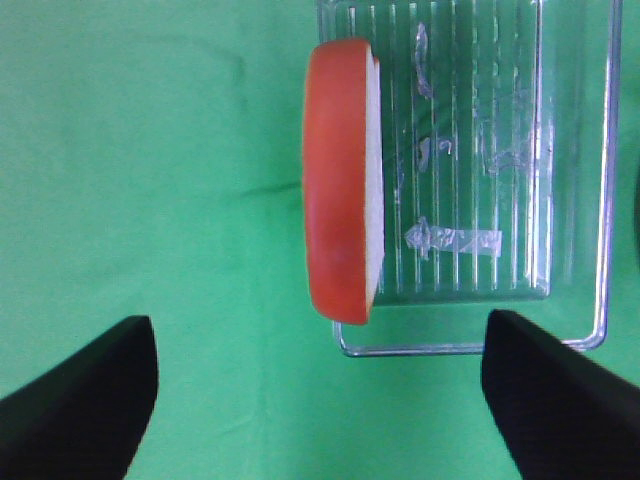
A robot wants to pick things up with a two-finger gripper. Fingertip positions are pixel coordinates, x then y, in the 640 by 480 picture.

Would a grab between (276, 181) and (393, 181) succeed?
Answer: Yes

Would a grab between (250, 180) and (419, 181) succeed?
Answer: Yes

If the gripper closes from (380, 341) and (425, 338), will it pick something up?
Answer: No

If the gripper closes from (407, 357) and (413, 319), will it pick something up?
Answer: Yes

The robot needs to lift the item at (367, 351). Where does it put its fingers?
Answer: [[401, 361], [406, 317]]

